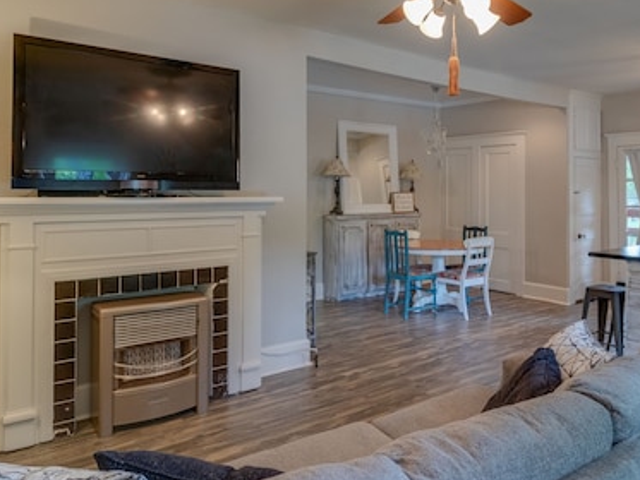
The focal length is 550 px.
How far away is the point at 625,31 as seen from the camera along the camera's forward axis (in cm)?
383

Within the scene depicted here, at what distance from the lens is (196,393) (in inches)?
139

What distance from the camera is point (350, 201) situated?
22.5ft

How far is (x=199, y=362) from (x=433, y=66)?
125 inches

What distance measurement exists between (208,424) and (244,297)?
2.69 ft

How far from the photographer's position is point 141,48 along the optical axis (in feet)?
11.5

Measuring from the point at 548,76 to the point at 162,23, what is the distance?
393 cm

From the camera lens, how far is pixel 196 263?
3.64 m

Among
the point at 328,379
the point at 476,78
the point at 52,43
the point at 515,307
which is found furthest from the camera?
the point at 515,307

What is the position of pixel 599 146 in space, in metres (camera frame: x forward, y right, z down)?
(6.60, 3.54, -1.18)

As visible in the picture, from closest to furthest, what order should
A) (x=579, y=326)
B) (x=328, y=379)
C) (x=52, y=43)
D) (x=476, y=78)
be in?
(x=579, y=326)
(x=52, y=43)
(x=328, y=379)
(x=476, y=78)

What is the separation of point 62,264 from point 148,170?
2.26 ft

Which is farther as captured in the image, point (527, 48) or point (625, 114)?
point (625, 114)

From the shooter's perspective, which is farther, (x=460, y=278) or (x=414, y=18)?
(x=460, y=278)

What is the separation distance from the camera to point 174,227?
354 cm

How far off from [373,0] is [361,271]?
3971mm

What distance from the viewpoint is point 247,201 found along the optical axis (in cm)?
372

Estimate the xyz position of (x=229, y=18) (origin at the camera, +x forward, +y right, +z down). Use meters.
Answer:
(3.75, -0.61, -1.51)

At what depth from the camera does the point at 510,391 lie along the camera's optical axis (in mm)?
1778

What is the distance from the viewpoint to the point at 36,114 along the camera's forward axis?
10.0 ft

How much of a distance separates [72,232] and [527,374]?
8.30 ft

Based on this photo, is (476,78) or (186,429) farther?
(476,78)

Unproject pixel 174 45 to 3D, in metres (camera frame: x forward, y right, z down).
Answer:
(3.57, -0.92, -1.25)
